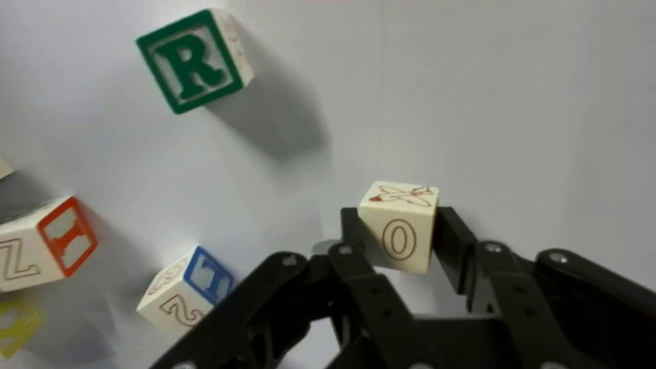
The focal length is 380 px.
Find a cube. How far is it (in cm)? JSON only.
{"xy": [402, 245], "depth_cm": 16.2}
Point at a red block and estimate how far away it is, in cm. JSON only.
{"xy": [47, 245], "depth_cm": 16.6}
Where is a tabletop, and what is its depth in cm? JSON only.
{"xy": [512, 128], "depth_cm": 19.4}
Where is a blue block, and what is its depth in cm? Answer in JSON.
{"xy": [183, 289], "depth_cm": 18.3}
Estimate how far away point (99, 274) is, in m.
0.213
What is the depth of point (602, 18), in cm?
17.4
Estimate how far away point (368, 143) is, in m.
0.192
